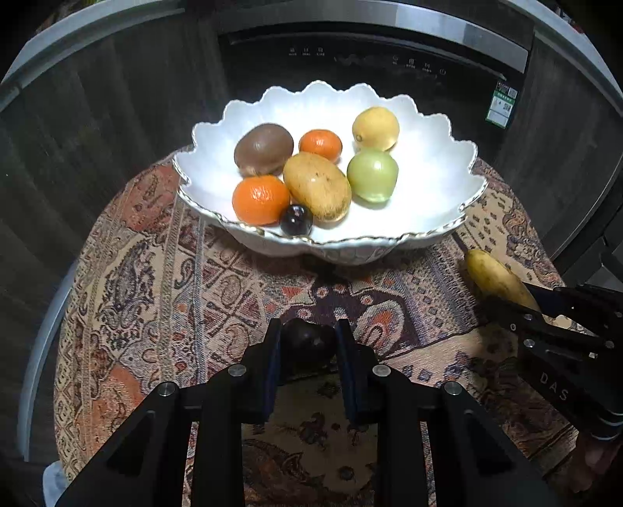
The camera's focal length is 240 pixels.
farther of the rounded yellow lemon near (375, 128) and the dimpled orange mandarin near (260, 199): the rounded yellow lemon
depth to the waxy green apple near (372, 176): 0.18 metres
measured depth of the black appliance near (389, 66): 0.29 metres
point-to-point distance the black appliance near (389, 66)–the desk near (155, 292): 0.47 metres
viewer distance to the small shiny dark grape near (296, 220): 0.17 metres
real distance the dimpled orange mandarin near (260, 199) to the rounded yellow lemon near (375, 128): 0.15 metres
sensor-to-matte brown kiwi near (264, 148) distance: 0.21 metres
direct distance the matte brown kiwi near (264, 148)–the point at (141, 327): 0.20 metres
